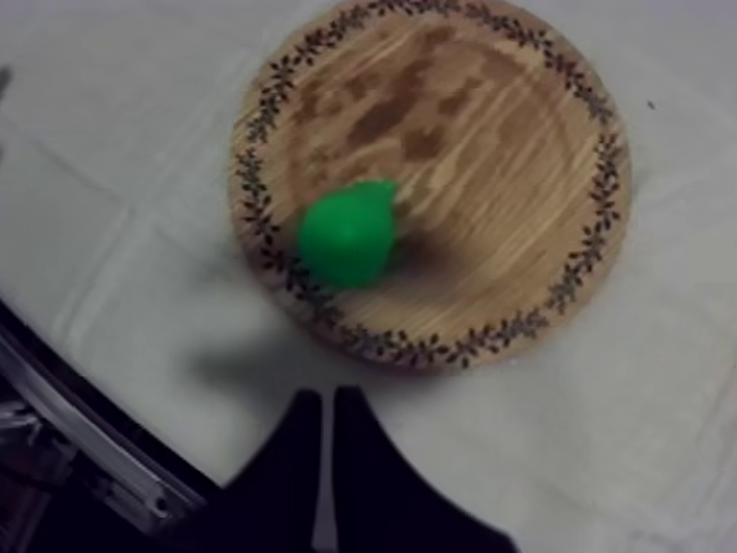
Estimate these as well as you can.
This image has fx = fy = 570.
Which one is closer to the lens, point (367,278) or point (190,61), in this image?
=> point (367,278)
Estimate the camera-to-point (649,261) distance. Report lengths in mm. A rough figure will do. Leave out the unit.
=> 404
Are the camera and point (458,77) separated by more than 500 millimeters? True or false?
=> false
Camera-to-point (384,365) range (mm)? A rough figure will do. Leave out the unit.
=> 403
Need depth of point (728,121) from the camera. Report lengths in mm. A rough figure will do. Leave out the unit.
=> 414
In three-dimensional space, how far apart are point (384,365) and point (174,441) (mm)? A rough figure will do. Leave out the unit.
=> 170
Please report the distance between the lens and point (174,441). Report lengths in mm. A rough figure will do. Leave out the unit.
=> 404
